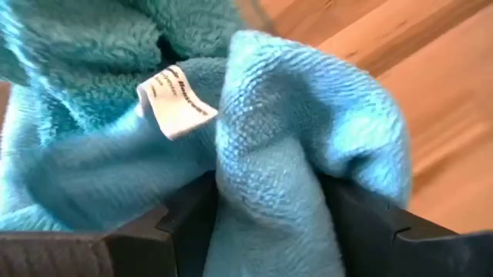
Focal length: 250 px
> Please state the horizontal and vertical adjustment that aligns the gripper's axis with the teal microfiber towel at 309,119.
Right by 1.2 centimeters and up by 3.2 centimeters.
